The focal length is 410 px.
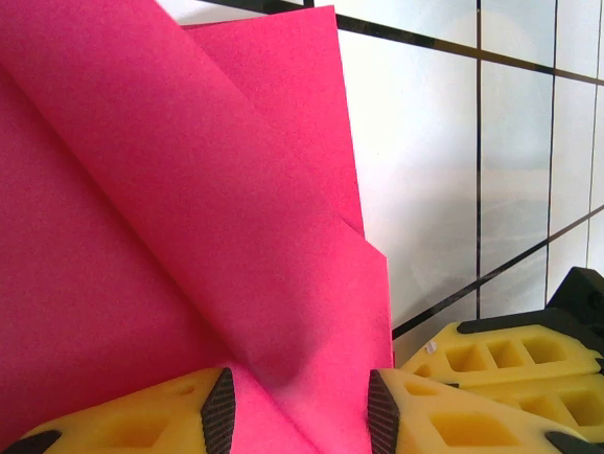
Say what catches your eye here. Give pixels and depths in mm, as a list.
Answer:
- paper (119, 245): 77 mm

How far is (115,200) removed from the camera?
75 mm

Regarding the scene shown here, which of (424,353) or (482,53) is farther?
(482,53)

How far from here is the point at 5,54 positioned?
0.062 metres

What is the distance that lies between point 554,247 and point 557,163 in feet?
0.175

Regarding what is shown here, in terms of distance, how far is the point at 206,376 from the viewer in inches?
3.24

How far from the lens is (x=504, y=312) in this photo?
0.217 metres

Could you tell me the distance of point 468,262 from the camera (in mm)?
182

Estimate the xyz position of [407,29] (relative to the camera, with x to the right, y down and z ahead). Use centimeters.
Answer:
(3.5, -6.5, 13.8)

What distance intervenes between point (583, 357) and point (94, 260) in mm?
135

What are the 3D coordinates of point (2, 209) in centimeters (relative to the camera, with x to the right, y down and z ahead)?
(-4.8, -0.3, 6.4)

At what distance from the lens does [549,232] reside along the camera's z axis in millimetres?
258

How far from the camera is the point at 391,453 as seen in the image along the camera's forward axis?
0.073 meters

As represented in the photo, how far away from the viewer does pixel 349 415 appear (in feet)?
0.377

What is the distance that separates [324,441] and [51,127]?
0.099 metres

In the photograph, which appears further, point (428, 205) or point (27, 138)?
point (428, 205)

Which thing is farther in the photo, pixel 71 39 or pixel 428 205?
pixel 428 205

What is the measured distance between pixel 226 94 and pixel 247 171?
1.6 centimetres
